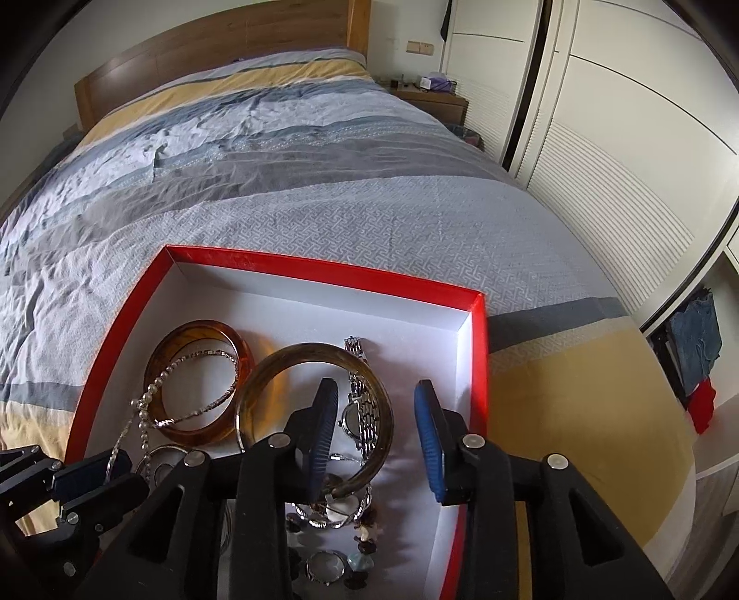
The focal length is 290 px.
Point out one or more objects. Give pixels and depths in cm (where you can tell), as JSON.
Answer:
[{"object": "amber bangle", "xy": [185, 333]}, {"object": "nightstand", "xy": [430, 95], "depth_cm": 112.0}, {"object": "darker brown bangle", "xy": [277, 365]}, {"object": "silver watch", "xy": [358, 416], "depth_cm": 13.0}]

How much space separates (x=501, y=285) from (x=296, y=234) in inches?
6.21

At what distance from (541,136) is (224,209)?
3.824 feet

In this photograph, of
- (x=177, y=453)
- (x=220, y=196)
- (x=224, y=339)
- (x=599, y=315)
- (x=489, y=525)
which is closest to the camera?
(x=489, y=525)

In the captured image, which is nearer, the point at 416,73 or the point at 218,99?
the point at 218,99

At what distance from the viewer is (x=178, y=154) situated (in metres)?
0.349

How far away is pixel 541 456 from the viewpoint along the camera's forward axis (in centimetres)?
12.2

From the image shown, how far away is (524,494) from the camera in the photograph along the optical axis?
6.0 centimetres

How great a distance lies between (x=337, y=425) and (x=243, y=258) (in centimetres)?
10.6

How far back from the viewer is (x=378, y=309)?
163 millimetres

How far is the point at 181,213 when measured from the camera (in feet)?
0.734

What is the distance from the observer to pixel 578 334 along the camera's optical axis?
17.2 cm

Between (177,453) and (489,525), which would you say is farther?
(177,453)

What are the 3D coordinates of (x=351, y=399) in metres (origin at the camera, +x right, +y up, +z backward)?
(-0.012, -0.042, -0.138)

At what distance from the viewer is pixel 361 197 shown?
0.796 feet

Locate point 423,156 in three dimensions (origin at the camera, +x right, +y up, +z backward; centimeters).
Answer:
(6.0, 20.1, -32.0)

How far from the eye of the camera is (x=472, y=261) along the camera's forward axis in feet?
0.670

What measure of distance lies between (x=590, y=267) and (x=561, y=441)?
0.647ft
